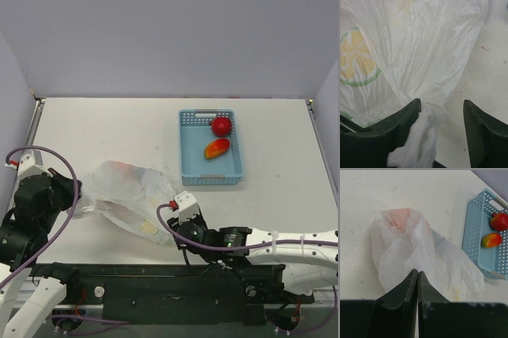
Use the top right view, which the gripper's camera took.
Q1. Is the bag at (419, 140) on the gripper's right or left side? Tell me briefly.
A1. left

